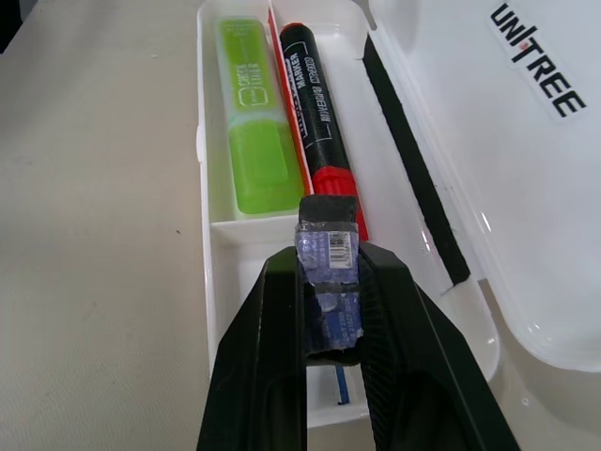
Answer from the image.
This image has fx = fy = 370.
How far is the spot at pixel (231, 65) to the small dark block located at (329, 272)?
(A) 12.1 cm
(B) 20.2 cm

A

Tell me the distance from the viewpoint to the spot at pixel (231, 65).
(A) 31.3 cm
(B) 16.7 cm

B

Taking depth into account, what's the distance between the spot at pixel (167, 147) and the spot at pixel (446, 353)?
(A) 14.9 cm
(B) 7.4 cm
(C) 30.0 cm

A

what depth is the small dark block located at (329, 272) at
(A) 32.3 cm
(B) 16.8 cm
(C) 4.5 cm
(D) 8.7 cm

D

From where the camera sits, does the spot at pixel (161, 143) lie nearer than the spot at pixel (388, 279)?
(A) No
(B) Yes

A

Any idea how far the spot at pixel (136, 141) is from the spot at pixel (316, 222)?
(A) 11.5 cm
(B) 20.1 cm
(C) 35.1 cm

A

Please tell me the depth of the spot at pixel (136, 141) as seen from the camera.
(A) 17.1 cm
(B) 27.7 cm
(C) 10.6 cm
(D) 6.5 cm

A

